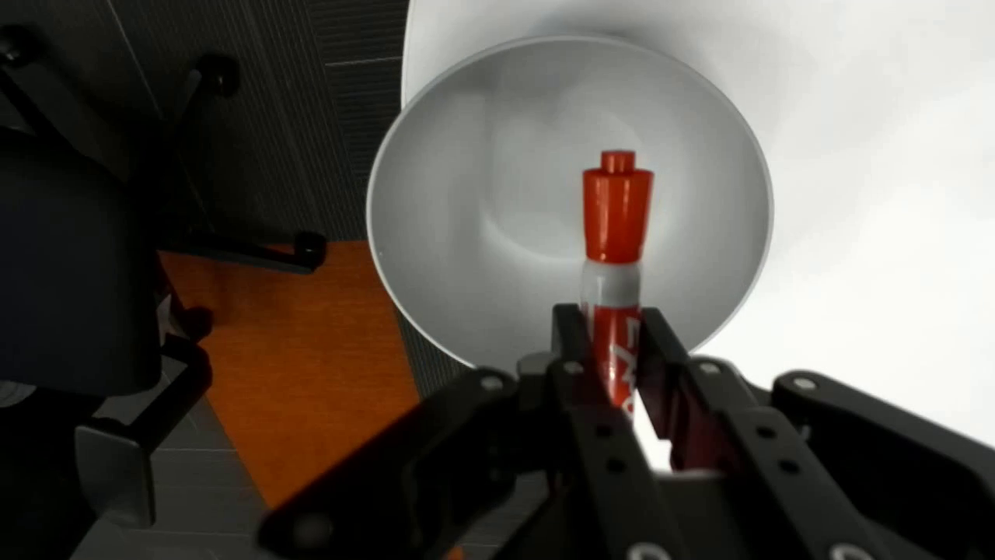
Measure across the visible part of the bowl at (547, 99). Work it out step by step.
Real size ~ 16.3 cm
Opposite edges: (367, 222), (768, 175)
Size in the image = sqrt((768 - 367)**2 + (222 - 175)**2) = 404 px
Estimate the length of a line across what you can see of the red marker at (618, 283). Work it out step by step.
Real size ~ 1.6 cm
Opposite edges: (581, 283), (639, 284)
Size in the image = sqrt((639 - 581)**2 + (284 - 283)**2) = 58 px
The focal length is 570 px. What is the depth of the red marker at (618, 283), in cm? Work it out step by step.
Distance from the camera = focal length * real size / size in the image = 570 * 1.6 / 58 = 15.7 cm
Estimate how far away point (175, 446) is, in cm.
167.5
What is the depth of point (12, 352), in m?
0.86
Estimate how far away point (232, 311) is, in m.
1.35
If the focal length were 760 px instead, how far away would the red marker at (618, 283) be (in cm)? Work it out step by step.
Distance from the camera = focal length * real size / size in the image = 760 * 1.6 / 58 = 21.0 cm
